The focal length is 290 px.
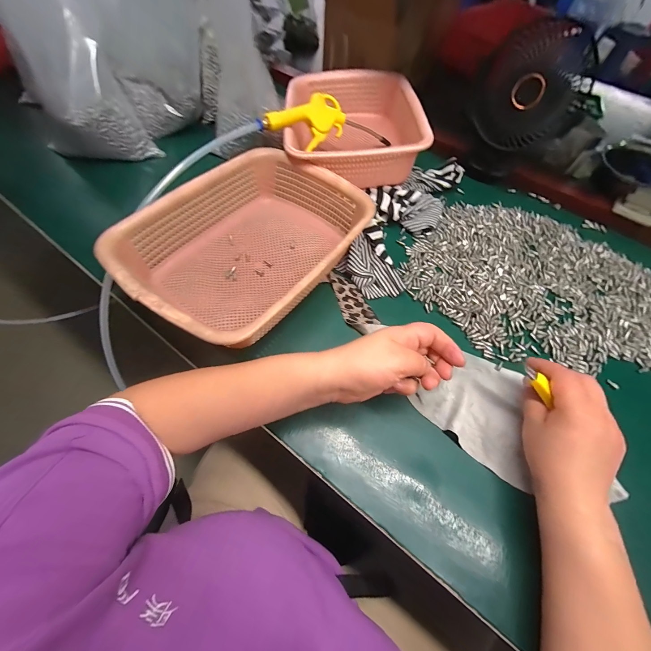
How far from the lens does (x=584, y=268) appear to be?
446 mm

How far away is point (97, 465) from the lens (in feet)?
0.657

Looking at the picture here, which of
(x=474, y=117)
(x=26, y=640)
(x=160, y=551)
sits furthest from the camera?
(x=474, y=117)

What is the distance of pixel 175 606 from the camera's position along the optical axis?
0.179 m

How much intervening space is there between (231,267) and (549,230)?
514 millimetres

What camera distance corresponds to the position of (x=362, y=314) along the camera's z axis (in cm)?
38.1

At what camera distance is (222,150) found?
51.4 centimetres

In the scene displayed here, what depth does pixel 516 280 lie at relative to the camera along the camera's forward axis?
1.365ft

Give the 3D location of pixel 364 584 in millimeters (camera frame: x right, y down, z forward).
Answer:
(54, 355, 397)

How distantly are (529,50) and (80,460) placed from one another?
2.301 feet

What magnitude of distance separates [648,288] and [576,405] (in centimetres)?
33.0

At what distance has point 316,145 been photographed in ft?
1.509

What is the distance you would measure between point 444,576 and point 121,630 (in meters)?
0.246

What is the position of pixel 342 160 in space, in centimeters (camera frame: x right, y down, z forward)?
(2.4, -23.7, 41.7)

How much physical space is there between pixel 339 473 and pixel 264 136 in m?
0.522

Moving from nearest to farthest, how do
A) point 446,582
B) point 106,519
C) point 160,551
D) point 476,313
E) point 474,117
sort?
point 106,519, point 160,551, point 446,582, point 476,313, point 474,117

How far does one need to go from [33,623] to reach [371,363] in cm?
22.4

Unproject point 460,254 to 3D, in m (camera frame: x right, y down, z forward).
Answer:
(0.209, -0.109, 0.445)

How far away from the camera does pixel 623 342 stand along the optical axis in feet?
1.257

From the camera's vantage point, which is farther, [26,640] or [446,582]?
[446,582]

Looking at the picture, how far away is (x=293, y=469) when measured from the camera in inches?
19.53

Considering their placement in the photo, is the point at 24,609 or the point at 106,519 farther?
the point at 106,519

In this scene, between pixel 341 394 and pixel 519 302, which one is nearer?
pixel 341 394
